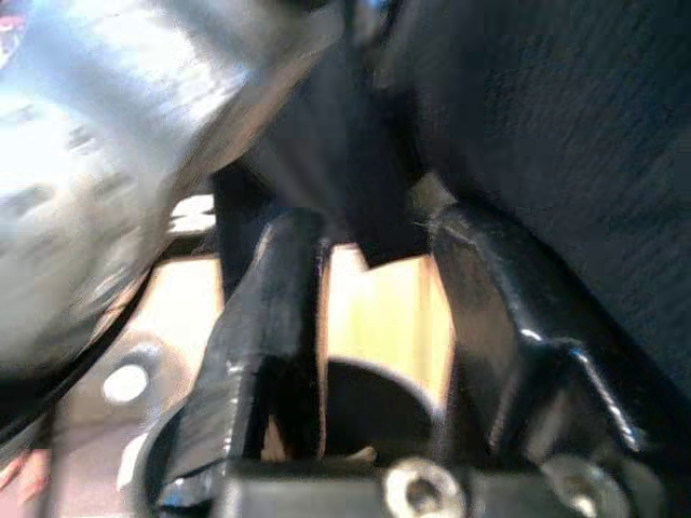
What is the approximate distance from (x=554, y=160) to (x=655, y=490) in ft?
0.16

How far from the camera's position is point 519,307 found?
0.06m

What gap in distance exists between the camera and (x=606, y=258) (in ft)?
0.20

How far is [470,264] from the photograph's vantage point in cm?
7.0

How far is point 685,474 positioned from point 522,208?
44 millimetres

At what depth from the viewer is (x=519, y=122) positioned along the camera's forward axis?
0.07m

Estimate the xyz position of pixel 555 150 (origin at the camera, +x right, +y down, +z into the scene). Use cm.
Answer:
(3.1, -1.5, 6.3)

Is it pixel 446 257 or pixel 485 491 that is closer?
pixel 485 491

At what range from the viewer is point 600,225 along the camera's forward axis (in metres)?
0.06

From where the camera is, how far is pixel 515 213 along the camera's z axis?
0.07 metres

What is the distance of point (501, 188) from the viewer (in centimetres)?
7.5

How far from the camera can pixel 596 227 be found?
0.06m

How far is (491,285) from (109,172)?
9.0 centimetres

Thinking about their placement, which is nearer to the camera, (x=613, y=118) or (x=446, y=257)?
(x=613, y=118)

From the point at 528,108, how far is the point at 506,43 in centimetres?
1.0

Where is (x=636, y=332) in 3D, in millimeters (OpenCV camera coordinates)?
(40, 11, 60)

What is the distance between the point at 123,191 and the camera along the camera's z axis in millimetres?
105

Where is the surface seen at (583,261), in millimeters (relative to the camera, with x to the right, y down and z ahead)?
(36, 1, 65)

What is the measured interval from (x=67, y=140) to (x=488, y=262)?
0.313 feet

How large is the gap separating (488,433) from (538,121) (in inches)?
1.86
